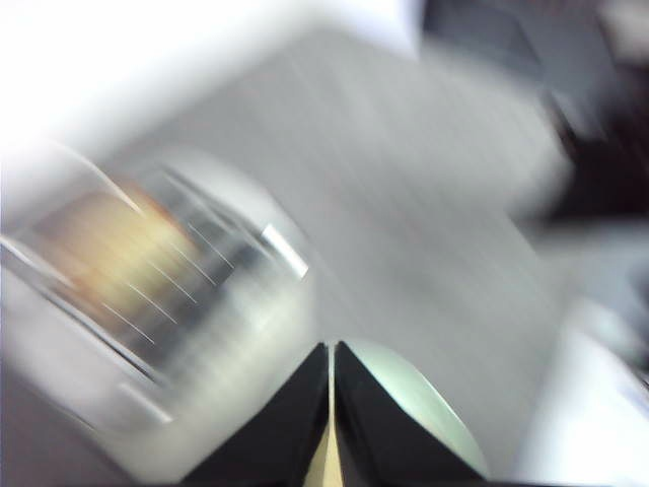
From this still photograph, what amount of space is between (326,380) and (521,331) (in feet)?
1.838

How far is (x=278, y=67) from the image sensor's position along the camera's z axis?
923mm

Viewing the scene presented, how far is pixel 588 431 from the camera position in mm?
517

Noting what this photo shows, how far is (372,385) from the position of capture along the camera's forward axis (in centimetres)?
9.5

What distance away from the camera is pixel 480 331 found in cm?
59.4

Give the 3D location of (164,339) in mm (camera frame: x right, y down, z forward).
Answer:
(-131, 75, 361)

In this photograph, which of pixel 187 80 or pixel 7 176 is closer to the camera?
pixel 7 176

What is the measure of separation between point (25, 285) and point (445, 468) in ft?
1.322

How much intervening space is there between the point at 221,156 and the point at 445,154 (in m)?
0.387

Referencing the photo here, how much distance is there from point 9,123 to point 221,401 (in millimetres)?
531

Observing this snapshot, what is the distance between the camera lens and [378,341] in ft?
1.881

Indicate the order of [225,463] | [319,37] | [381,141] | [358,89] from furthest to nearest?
[319,37] → [358,89] → [381,141] → [225,463]

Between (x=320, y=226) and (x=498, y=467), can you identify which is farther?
(x=320, y=226)

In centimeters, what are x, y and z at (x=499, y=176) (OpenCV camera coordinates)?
(28.7, -11.7, 79.1)

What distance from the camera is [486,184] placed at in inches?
30.54

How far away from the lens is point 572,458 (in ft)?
1.633

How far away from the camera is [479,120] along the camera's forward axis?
2.893 ft
